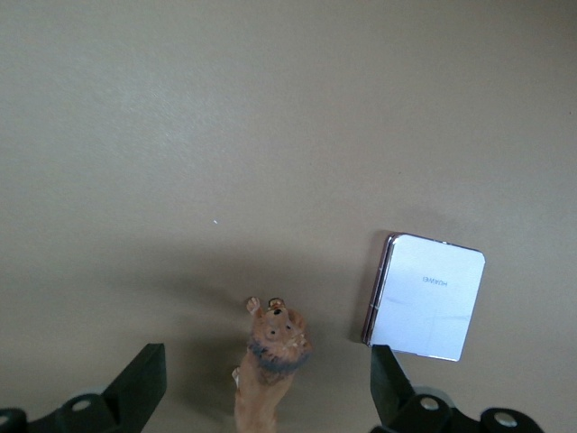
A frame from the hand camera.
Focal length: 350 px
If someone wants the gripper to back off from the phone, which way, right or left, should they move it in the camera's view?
Left
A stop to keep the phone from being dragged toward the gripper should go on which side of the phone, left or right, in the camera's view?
Left
